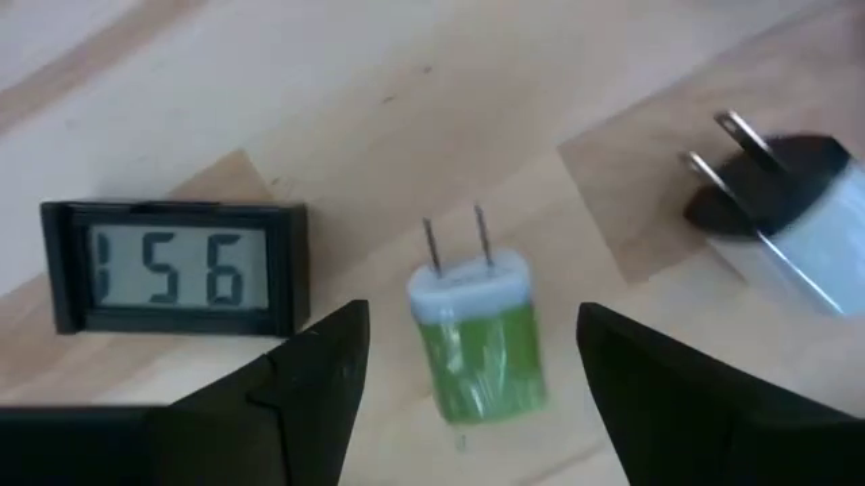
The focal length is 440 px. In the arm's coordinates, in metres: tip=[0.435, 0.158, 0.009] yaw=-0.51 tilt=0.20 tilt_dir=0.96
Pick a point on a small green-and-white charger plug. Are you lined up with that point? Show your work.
Small green-and-white charger plug: pixel (480, 340)
Going straight down, the gripper lands at: (476, 319)
Offset right in the image ≈ -0.001 m
Offset up in the image ≈ 0.000 m
Image right, in the arm's axes = (cos(yaw), sin(yaw)) = (cos(-0.51), sin(-0.51)) = (0.873, -0.488)
Image up, in the arm's axes = (-sin(yaw), cos(yaw)) = (0.488, 0.873)
Move = offset right * image right + offset up * image up = -0.001 * (0.873, -0.488) + 0.000 * (0.488, 0.873) = (-0.001, 0.000) m
Goal = tip + move = (0.435, 0.158) + (-0.001, 0.000) = (0.434, 0.158) m
Distance to move = sqrt((-0.001)^2 + 0.000^2) = 0.001 m
Lined up (within 0.02 m)? 0.001 < 0.02, so yes
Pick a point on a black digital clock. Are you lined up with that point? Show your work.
Black digital clock: pixel (173, 266)
Going straight down, the gripper lands at: (476, 319)
Offset right in the image ≈ -0.078 m
Offset up in the image ≈ 0.012 m
Image right, in the arm's axes = (cos(yaw), sin(yaw)) = (cos(-0.51), sin(-0.51)) = (0.873, -0.488)
Image up, in the arm's axes = (-sin(yaw), cos(yaw)) = (0.488, 0.873)
Move = offset right * image right + offset up * image up = -0.078 * (0.873, -0.488) + 0.012 * (0.488, 0.873) = (-0.062, 0.049) m
Goal = tip + move = (0.435, 0.158) + (-0.062, 0.049) = (0.373, 0.207) m
Distance to move = sqrt((-0.062)^2 + 0.049^2) = 0.079 m
Lined up (within 0.02 m)? 0.079 >= 0.02, so no
